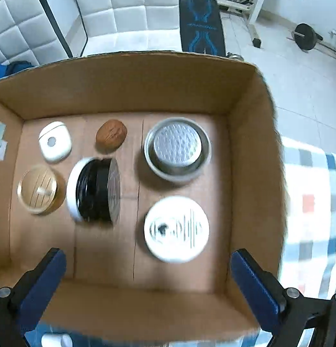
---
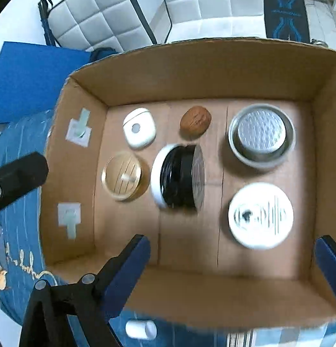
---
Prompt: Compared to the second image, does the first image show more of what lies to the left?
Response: no

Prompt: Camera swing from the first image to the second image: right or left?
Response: left

